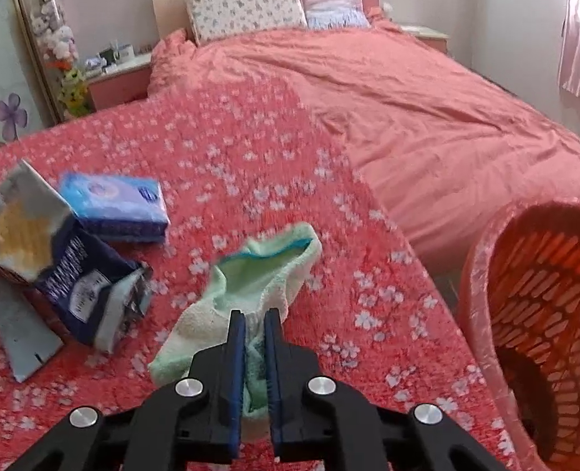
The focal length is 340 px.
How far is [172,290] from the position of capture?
182mm

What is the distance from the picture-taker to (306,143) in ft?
0.962

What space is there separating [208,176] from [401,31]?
1.995 meters

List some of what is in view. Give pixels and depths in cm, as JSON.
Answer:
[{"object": "green sock", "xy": [251, 274], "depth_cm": 14.9}, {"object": "orange basket", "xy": [507, 263], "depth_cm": 27.0}, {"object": "pink-quilted bed", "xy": [423, 108], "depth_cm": 95.1}]

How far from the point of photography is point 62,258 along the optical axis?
0.142 metres

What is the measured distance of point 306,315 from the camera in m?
0.170

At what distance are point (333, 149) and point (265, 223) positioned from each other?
10.6cm

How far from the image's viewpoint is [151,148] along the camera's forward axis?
0.997 ft

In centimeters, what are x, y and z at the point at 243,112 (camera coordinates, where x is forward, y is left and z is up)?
(34.6, 4.7, 13.0)

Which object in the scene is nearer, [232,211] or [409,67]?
[232,211]

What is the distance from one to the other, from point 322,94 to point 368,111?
19.1cm

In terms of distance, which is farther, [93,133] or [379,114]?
[379,114]

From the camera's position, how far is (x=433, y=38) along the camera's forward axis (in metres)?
1.942

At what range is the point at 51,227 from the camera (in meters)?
0.143

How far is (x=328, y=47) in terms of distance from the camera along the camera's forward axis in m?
1.476

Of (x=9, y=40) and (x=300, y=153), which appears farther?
(x=9, y=40)

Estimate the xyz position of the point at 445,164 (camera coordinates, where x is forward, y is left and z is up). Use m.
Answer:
(0.697, -0.348, 0.156)

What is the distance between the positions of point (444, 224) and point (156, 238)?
1.716 feet
